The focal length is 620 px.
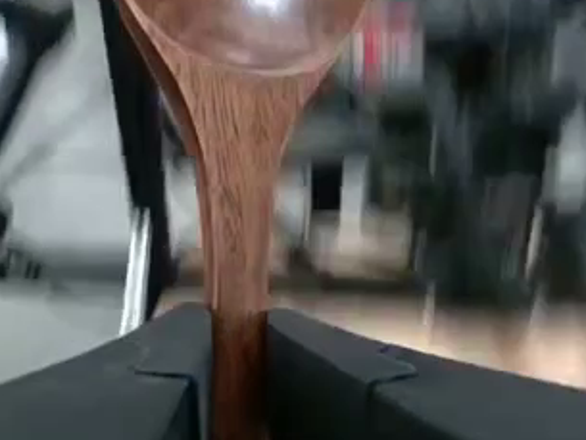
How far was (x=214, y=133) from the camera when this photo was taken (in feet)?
0.372

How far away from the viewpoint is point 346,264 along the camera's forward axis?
0.786 meters

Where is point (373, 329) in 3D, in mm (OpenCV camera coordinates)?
(84, 119, 702)

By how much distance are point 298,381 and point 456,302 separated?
2.240ft

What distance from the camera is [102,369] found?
0.203 ft

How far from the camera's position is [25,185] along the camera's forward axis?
3319 millimetres

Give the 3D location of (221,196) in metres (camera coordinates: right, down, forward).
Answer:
(-0.013, -0.004, 0.110)

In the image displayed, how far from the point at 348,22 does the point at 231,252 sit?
53 mm

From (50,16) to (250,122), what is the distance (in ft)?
2.425

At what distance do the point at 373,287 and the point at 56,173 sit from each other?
305.0 centimetres

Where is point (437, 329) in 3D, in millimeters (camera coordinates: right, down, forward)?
(149, 117, 702)

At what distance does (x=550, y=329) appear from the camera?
0.702m

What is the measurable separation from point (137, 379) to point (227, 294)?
46mm

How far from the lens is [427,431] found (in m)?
0.055

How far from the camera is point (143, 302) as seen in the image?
720 mm

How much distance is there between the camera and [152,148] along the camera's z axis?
691 mm

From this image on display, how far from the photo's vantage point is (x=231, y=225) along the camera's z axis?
109 millimetres

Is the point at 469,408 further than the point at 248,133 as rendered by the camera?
No

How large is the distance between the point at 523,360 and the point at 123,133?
47.5 centimetres

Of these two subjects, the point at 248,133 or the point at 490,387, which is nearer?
the point at 490,387
